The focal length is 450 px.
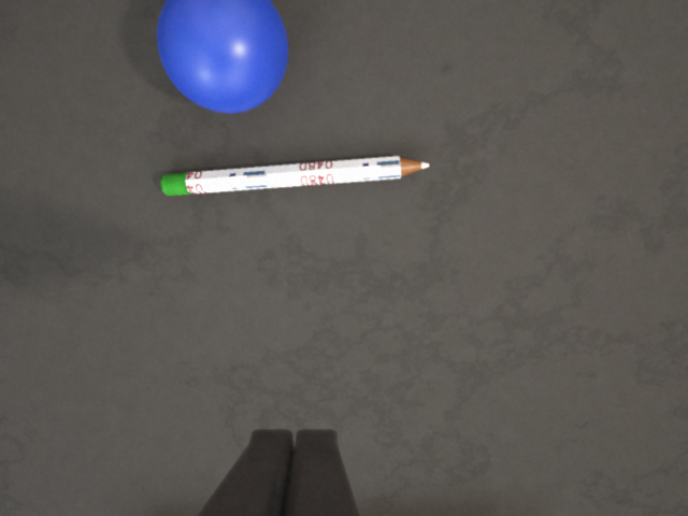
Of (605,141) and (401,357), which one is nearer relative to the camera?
(605,141)

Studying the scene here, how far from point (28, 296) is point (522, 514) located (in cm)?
28.9

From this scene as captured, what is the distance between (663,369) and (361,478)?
16.5 centimetres

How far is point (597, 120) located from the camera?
0.17 meters

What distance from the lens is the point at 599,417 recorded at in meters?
0.23

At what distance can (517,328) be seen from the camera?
0.21 meters

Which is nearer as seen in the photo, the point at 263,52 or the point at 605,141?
the point at 263,52

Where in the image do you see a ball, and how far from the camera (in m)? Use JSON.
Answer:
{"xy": [223, 51], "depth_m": 0.126}

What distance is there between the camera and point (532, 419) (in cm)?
23.1

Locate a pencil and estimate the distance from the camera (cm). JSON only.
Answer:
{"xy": [288, 175], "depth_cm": 17.2}

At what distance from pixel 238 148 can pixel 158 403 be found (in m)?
0.14

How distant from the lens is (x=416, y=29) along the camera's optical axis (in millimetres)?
156

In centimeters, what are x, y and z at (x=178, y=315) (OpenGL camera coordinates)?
(-7.8, -2.7, -21.2)

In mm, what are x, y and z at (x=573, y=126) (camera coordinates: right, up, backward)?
(86, 49, -168)

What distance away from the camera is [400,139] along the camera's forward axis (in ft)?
0.57

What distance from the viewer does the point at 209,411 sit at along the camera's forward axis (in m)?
0.24

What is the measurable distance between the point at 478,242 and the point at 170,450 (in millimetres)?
201

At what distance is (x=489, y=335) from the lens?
0.21 metres

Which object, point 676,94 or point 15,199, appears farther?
point 15,199
